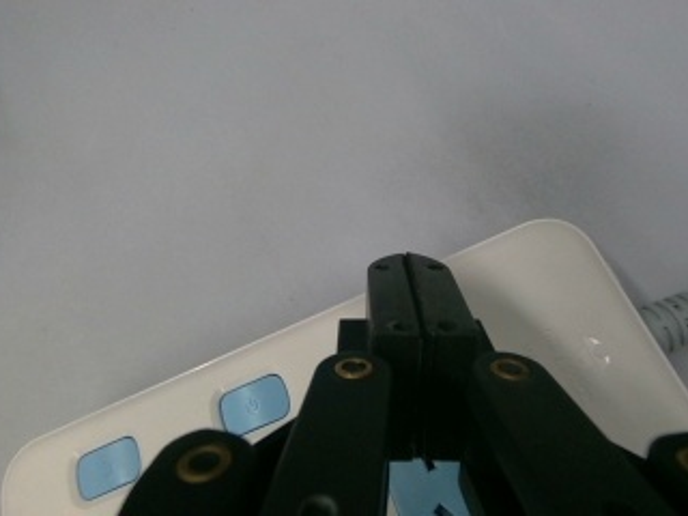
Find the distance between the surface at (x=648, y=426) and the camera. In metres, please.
0.094 m.
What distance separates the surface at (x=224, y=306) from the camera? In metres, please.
0.161 m.
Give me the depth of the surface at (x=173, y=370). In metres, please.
0.158 m.
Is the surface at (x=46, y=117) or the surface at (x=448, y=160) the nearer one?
The surface at (x=448, y=160).
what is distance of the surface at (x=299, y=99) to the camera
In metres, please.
0.181 m.
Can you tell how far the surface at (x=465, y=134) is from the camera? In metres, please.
0.158 m.
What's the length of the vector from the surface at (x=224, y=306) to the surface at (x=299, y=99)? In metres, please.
0.084 m.
